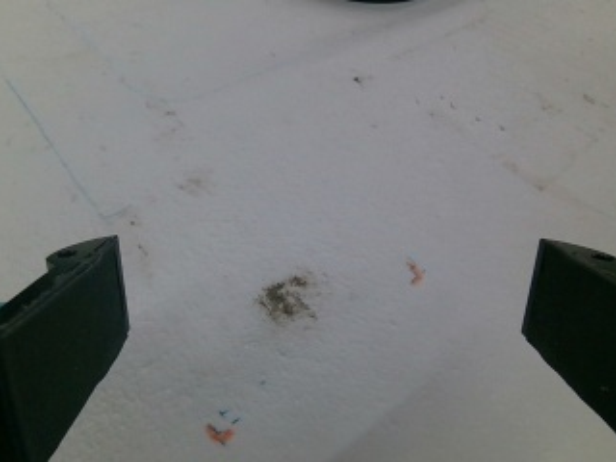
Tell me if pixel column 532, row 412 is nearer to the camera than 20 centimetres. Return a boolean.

true

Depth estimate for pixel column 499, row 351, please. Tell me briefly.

I'd say 16.1 centimetres.

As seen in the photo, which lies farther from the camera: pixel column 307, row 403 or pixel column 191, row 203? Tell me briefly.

Pixel column 191, row 203 sits farther back.

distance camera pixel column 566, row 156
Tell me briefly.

23.5 centimetres.

